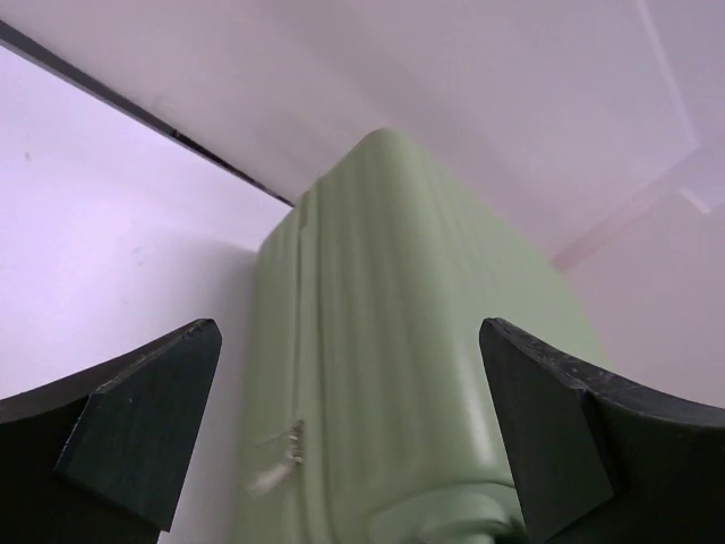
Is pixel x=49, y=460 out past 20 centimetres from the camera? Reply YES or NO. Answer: NO.
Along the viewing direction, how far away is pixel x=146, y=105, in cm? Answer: 59
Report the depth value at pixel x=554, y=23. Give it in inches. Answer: 23
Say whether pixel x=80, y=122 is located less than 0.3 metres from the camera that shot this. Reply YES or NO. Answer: NO.
